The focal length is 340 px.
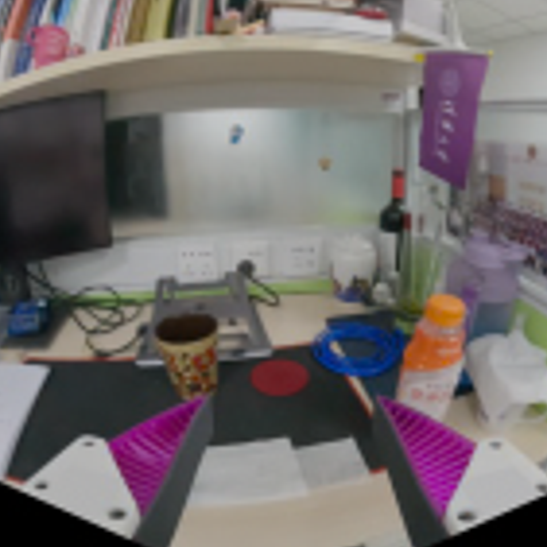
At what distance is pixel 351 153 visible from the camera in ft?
2.41

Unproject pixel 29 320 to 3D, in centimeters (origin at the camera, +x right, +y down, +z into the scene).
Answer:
(-52.3, 10.2, 57.7)

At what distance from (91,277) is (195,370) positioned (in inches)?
17.65

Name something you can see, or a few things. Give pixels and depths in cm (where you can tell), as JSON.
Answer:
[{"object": "flat red disc", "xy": [281, 378], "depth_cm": 51.4}, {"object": "dark bottle", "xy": [393, 234], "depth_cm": 71.0}, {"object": "black monitor", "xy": [1, 184]}, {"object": "blue bowl", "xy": [362, 343], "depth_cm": 60.1}, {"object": "patterned brown cup", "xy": [188, 339]}, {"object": "orange label", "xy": [436, 351], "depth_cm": 30.0}]

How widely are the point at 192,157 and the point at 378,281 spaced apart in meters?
0.50

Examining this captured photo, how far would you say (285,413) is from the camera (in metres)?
0.44

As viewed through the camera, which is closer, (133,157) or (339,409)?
(339,409)

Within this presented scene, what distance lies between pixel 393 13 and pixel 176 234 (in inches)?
25.05

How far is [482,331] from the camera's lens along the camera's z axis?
40.6 cm

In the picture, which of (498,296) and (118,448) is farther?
(498,296)

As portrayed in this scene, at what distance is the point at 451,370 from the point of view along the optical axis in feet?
0.98

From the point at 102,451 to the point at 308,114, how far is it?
28.93 inches

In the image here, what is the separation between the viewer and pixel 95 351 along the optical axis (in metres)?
0.56

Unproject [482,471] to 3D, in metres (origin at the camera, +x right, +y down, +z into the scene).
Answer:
(0.059, 0.058, 0.070)

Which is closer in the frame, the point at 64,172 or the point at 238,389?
the point at 238,389

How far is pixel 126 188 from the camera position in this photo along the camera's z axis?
684 millimetres

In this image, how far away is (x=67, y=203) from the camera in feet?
1.91

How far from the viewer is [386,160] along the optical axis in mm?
750
